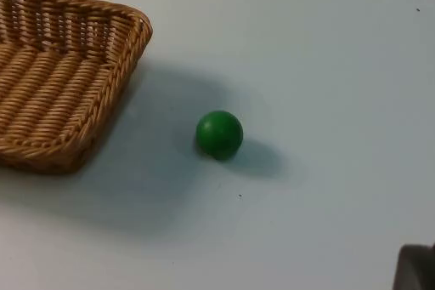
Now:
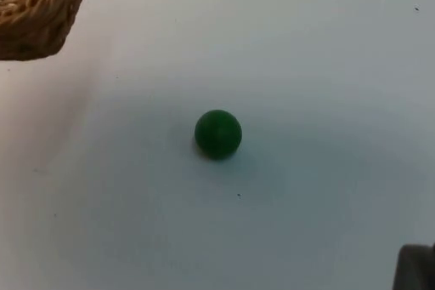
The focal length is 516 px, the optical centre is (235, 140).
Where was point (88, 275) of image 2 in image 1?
[90, 276]
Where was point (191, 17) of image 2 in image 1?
[192, 18]
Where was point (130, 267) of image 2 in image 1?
[132, 269]
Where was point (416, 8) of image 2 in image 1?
[417, 9]
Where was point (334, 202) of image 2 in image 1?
[336, 203]
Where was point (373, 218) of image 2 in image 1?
[375, 219]
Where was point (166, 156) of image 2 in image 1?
[167, 157]
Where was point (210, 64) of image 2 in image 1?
[211, 65]
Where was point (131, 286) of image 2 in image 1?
[133, 287]
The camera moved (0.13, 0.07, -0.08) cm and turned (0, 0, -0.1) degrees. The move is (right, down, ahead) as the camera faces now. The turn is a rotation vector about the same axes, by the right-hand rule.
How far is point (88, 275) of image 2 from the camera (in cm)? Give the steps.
Match in image 1: (90, 276)
Lens distortion: small
Corrected for the turn = (90, 276) rotated by (0, 0, 0.1) degrees = (90, 276)
Disparity in x = 90 - 88 = 2 px, too small to triangulate
Estimated depth ≈ 41.4 cm
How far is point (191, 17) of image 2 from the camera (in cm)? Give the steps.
Match in image 1: (192, 18)
Lens distortion: small
Corrected for the turn = (192, 18) rotated by (0, 0, 0.1) degrees = (192, 18)
Disparity in x = 192 - 191 = 1 px, too small to triangulate
Estimated depth ≈ 63.7 cm
